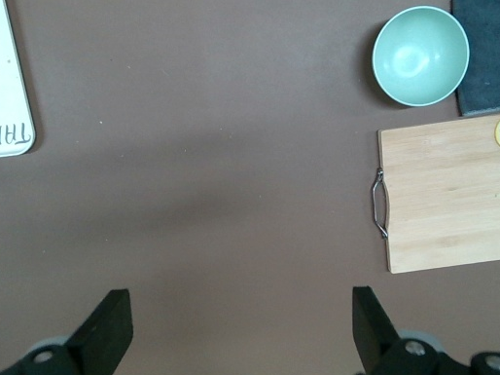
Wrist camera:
Query: Tell me the width of the blue bowl in the real world. Give it in mm. Tell me briefly.
Result: About 130 mm.
Query: Tell me the distance from the viewpoint to the blue bowl. Give it in mm. Answer in a sentence.
Result: The camera is 555 mm from the blue bowl.
